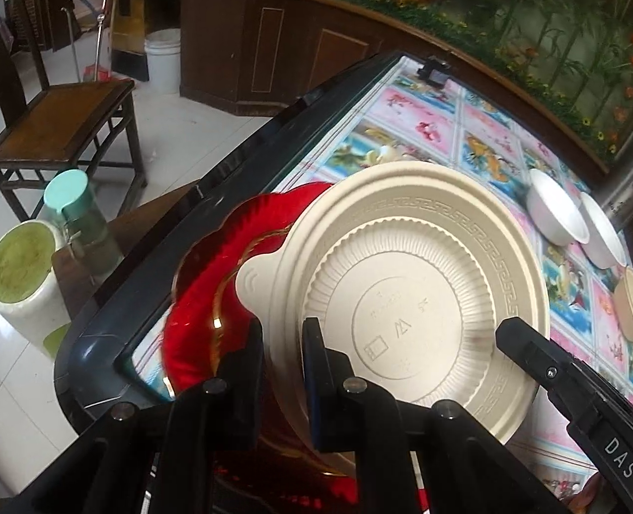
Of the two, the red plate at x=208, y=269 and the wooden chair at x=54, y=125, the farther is the wooden chair.
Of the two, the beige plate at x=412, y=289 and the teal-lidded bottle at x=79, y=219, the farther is the teal-lidded bottle.
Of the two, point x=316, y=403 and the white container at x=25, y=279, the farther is the white container at x=25, y=279.
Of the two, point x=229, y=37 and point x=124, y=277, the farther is point x=229, y=37.
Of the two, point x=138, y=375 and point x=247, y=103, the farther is point x=247, y=103.
